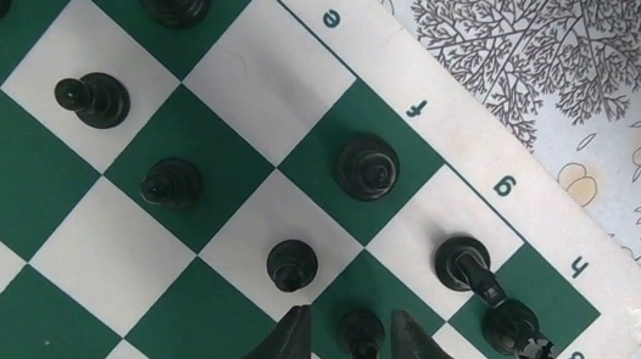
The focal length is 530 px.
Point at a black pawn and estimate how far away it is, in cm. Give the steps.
Pixel: (361, 336)
Edges: (345, 313), (378, 357)
Apparent span = √((378 - 345)² + (357 - 313)²) = 55 px
Real span ≈ 1.7 cm
Distance = focal length × real span / apparent span = 530 × 1.7 / 55 = 16.4 cm
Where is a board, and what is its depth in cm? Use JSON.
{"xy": [0, 174], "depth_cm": 15.5}
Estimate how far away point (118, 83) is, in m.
0.150
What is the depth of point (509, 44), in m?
0.159
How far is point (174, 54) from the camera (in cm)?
15.2
